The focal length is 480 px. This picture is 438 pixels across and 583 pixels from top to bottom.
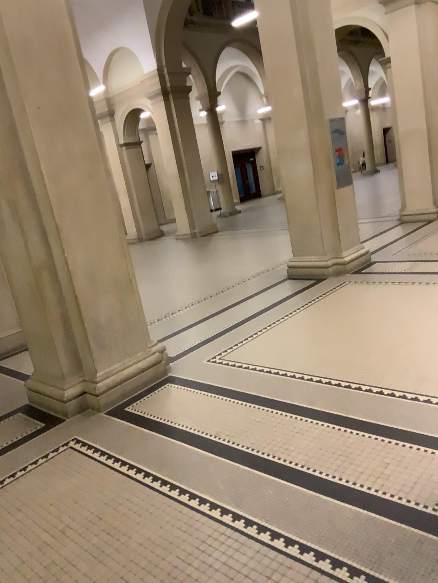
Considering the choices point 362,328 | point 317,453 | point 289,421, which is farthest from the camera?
point 362,328

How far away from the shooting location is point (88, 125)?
388 centimetres

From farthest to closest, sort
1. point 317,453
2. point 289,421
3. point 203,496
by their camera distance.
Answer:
1. point 289,421
2. point 317,453
3. point 203,496

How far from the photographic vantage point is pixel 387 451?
105 inches

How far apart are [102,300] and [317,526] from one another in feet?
8.13

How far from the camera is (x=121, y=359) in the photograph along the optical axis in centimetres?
414

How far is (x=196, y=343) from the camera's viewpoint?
15.8ft

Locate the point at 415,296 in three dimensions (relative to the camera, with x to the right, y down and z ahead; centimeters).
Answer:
(202, 11, 496)

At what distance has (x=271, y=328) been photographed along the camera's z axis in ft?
16.2

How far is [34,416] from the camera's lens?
4043mm

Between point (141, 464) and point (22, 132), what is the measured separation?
2.53 meters

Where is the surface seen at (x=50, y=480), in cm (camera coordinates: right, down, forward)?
(-105, 122, 302)

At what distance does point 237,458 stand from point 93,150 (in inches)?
103

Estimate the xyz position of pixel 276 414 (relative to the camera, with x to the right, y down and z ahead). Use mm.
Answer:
(396, 884, 3297)

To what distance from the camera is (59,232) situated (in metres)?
3.74

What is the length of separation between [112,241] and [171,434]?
1722 mm

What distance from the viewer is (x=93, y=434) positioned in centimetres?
349

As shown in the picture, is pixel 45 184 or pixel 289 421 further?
pixel 45 184

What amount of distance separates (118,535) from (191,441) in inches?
32.6

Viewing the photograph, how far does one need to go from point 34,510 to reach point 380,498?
1897 mm

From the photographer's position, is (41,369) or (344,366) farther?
(41,369)

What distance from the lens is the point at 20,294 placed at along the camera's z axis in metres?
4.04

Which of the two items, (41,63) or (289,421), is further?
(41,63)
